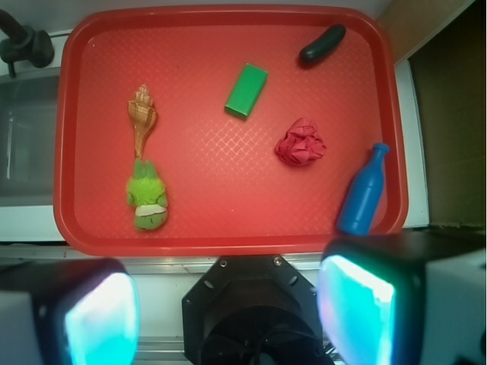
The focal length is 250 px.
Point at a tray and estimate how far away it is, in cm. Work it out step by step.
Location: (76, 137)
Endpoints: (56, 133), (400, 127)
Size in the image = sqrt((400 - 56)^2 + (133 - 127)^2) = 344 px
Physical size ≈ 41.3 cm
Depth = focal length * physical size / size in the image = 250 * 41.3 / 344 = 30.0 cm
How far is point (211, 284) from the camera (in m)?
0.278
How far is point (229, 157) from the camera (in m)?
0.303
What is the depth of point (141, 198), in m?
0.270
